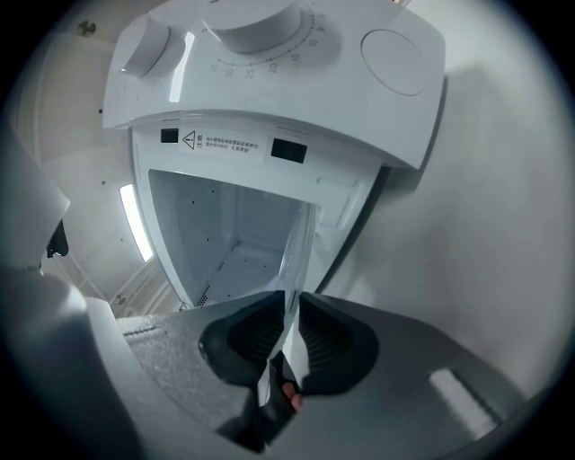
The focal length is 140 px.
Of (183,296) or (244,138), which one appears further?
(183,296)

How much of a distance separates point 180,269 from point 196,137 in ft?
0.67

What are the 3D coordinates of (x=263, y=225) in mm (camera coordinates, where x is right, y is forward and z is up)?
(-86, 426, 3)

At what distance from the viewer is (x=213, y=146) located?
0.09 m

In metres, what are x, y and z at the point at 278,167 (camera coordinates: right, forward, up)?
(-0.009, 0.094, 0.043)

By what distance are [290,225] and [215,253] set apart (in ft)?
0.76

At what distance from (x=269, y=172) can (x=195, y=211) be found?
0.17 m

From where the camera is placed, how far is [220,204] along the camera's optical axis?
0.29m

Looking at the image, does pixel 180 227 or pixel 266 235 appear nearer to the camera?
pixel 180 227

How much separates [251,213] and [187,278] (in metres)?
0.25

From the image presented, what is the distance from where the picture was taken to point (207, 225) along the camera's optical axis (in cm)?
23.9

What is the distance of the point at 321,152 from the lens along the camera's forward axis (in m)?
0.08

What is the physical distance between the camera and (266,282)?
1.195 ft

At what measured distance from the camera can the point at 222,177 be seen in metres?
0.10

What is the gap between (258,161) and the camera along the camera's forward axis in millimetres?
94

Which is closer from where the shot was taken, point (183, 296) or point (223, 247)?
point (183, 296)

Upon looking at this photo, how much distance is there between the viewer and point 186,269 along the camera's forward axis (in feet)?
0.67
